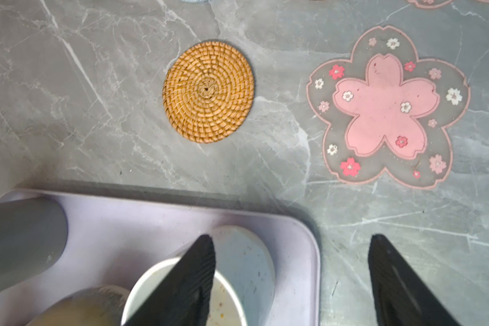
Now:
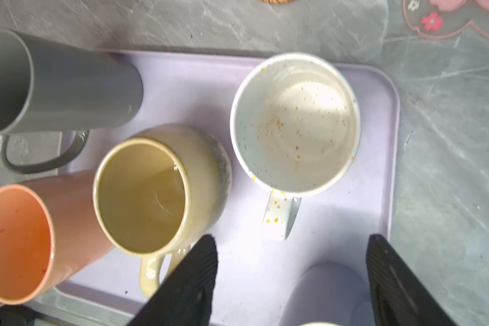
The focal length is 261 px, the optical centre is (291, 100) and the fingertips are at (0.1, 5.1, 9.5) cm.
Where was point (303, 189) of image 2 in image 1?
out of view
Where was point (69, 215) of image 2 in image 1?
out of view
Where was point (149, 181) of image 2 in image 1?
out of view
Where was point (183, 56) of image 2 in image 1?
[110, 199]
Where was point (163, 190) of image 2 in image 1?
out of view
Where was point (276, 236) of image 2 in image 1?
out of view
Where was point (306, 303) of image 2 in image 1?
out of view
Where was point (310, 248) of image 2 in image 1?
out of view
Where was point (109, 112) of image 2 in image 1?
[28, 264]
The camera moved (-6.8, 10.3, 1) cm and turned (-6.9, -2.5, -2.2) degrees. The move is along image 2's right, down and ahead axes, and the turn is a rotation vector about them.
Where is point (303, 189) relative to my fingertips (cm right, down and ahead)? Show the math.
Match in image 1: out of view, so can't triangulate
Depth by eye ≈ 17.4 cm
Right of the camera ≈ 0.8 cm
Down from the camera ≈ 5.5 cm
From the fingertips = (right, down, depth) − fingertips = (0.8, 5.5, 17.4) − (0.1, 5.1, 9.5) = (0.7, 0.4, 7.9) cm
Between the fingers? no
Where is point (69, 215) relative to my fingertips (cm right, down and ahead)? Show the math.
Match in image 1: out of view, so can't triangulate
Depth by eye ≈ 22.5 cm
Right of the camera ≈ -19.2 cm
Down from the camera ≈ 9.3 cm
From the fingertips = (right, down, depth) − fingertips = (-19.2, 9.3, 22.5) − (0.1, 5.1, 9.5) = (-19.3, 4.2, 13.0) cm
Between the fingers? no
